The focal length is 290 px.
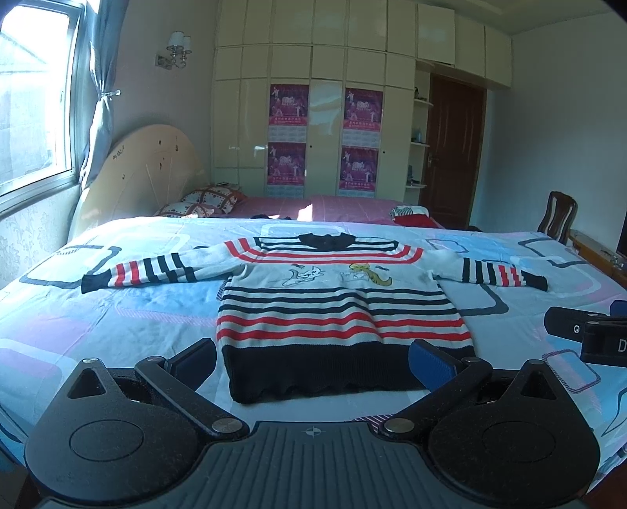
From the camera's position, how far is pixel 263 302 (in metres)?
0.517

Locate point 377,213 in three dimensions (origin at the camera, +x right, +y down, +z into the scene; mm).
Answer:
(471, -422, 2098)

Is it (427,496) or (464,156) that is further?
(464,156)

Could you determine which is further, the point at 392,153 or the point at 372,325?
the point at 392,153

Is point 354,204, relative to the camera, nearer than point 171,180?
No

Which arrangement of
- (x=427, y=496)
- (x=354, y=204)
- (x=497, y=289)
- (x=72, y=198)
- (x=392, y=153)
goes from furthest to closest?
(x=392, y=153)
(x=354, y=204)
(x=72, y=198)
(x=497, y=289)
(x=427, y=496)

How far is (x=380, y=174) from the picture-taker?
2.992 metres

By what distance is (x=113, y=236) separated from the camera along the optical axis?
780 mm

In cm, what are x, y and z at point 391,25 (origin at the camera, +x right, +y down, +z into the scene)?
(81.9, -258.1, 219.3)

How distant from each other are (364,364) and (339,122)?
2867 millimetres

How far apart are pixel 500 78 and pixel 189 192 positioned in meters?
3.667

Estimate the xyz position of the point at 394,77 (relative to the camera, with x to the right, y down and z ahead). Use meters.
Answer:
(0.842, -2.012, 2.487)

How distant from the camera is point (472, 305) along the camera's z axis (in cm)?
54.0

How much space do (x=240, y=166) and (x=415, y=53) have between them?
2.280m

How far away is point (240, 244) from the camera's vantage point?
2.449ft

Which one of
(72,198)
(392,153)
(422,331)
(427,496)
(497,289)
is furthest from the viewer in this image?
(392,153)

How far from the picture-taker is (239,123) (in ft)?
8.811

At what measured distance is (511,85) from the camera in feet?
7.943

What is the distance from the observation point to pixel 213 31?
6.896 feet

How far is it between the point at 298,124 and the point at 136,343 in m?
2.832

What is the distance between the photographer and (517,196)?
8.979 ft

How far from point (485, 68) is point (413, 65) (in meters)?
0.966

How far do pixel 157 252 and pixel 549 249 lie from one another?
51.00 inches
